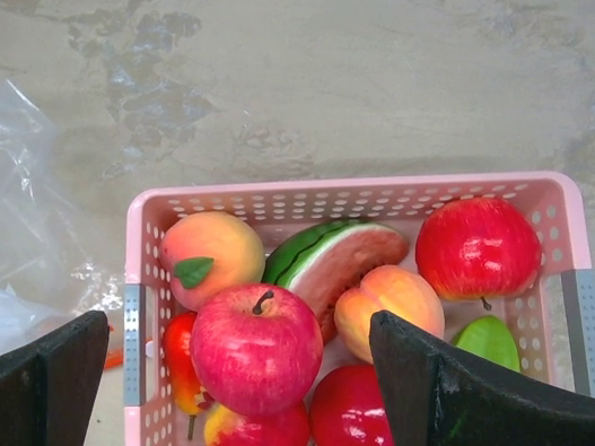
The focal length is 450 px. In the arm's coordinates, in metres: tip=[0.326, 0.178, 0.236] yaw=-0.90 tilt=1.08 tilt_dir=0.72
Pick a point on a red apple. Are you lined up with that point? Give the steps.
Red apple: pixel (257, 347)
Where the gripper would land if it went straight down: (256, 333)
Offset right in the picture ≈ 0.001 m
Offset up in the picture ≈ -0.007 m
Picture right, in the arm's axes = (cos(yaw), sin(yaw)) = (cos(-0.90), sin(-0.90)) = (0.622, -0.783)
Picture up, in the arm's axes = (-sin(yaw), cos(yaw)) = (0.783, 0.622)
Move = offset right × picture right + offset up × picture up = 0.001 × (0.622, -0.783) + (-0.007) × (0.783, 0.622) = (-0.005, -0.005) m
Goal = tip + move = (0.326, 0.178) + (-0.005, -0.005) = (0.321, 0.173) m
Length of the move = √((-0.005)² + (-0.005)²) = 0.007 m
Lined up (within 0.02 m)? 0.007 < 0.02, so yes
